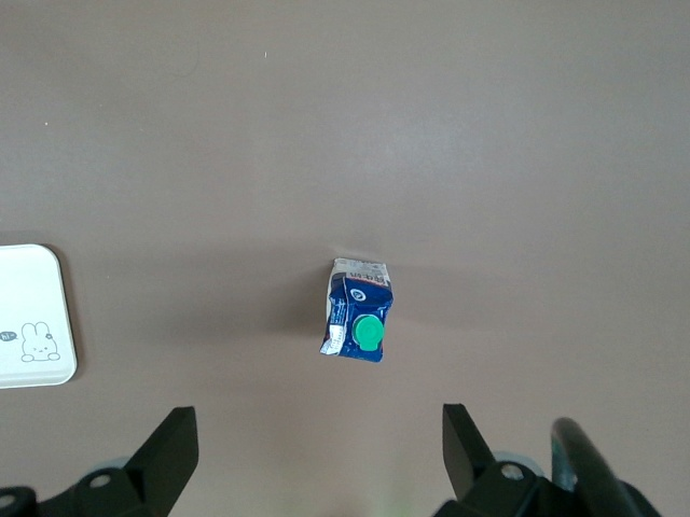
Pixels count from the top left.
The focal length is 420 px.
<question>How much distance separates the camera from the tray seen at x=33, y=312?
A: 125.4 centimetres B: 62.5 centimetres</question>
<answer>B</answer>
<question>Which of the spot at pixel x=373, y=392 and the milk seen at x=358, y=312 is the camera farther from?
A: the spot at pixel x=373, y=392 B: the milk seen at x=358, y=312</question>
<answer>A</answer>
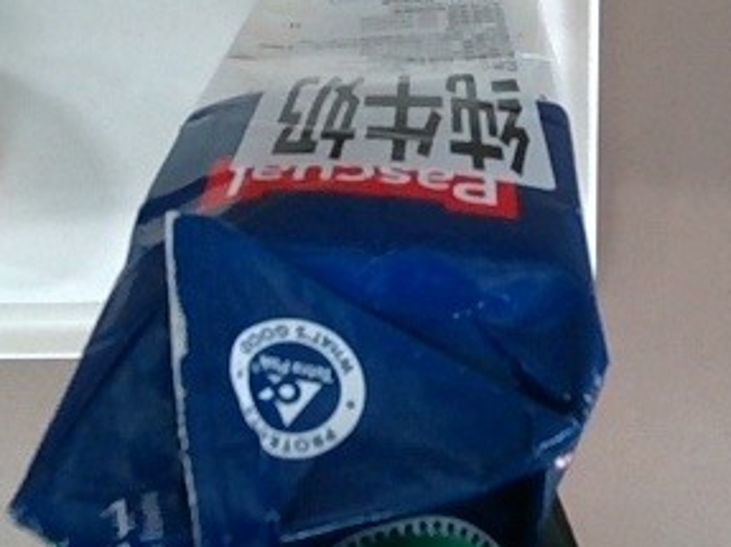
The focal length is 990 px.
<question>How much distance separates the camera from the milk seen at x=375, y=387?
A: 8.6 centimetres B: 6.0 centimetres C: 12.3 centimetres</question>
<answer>C</answer>
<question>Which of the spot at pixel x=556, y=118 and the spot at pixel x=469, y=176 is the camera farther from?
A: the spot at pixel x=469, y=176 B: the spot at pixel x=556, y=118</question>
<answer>B</answer>
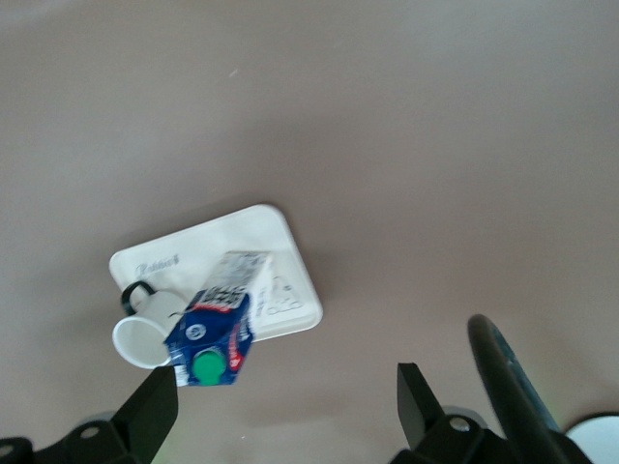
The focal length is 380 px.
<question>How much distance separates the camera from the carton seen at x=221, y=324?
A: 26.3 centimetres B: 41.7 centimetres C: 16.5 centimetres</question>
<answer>B</answer>
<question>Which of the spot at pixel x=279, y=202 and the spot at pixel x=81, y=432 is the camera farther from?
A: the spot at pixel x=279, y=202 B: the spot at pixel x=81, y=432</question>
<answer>A</answer>
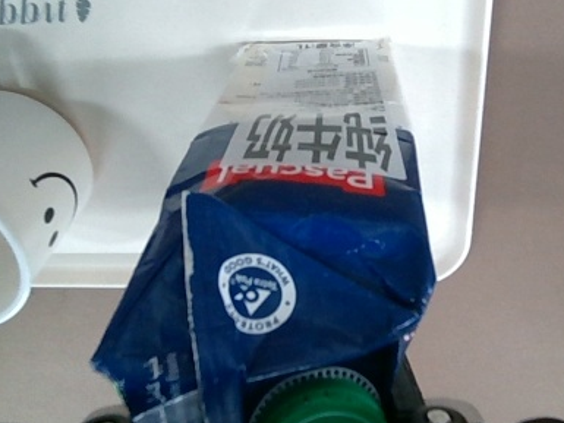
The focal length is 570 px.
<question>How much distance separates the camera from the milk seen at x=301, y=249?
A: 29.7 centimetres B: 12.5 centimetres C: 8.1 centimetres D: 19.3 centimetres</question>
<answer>B</answer>
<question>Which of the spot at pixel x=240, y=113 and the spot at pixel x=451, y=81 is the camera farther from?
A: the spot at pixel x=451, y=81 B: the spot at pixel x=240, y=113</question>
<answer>A</answer>
